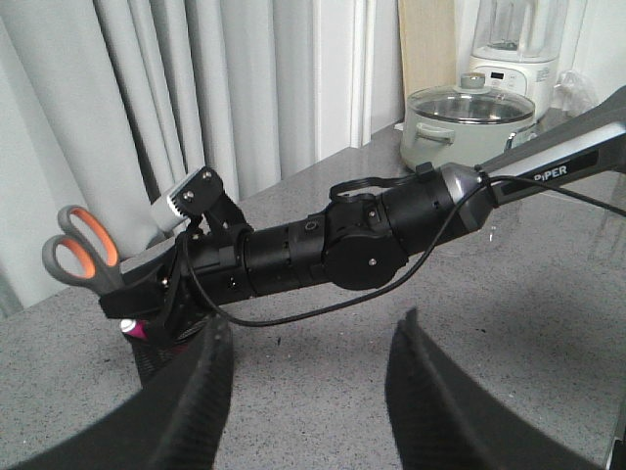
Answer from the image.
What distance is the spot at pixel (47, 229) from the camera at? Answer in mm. ~600 mm.
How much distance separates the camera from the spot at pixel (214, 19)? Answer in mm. ~736 mm.
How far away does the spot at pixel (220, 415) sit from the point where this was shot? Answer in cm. ~10.1 cm.
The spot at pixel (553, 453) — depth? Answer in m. ~0.066 m.
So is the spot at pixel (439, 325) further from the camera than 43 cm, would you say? Yes.
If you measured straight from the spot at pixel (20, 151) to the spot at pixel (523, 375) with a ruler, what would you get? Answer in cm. ~60.3 cm.
